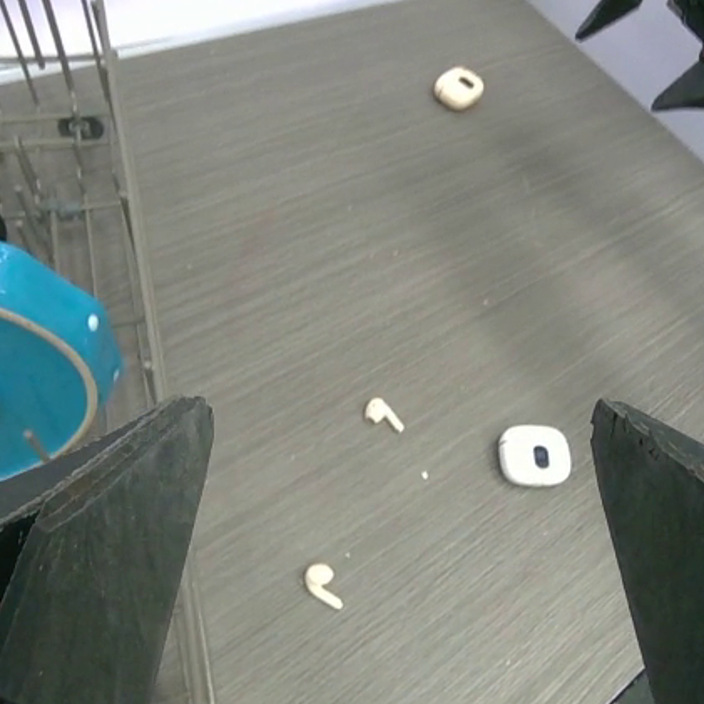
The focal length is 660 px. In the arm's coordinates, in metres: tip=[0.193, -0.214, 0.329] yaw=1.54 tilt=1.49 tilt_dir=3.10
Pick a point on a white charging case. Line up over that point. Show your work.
White charging case: at (535, 452)
Where the gripper would land: (301, 654)
Error right in the image ≈ 0.156 m
Error up in the image ≈ 0.136 m
Image right, in the arm's axes = (cos(yaw), sin(yaw)) = (cos(1.54), sin(1.54)) = (0.031, 1.000)
Image up, in the arm's axes = (-sin(yaw), cos(yaw)) = (-1.000, 0.031)
Move = error right × image right + error up × image up = 0.156 × (0.031, 1.000) + 0.136 × (-1.000, 0.031) = (-0.131, 0.160) m
Goal = tip + move = (0.193, -0.214) + (-0.131, 0.160) = (0.062, -0.054) m
Distance to move = √((-0.131)² + 0.160²) = 0.207 m
Lined up before the move (within 0.02 m)? 0.207 ≥ 0.02, so no
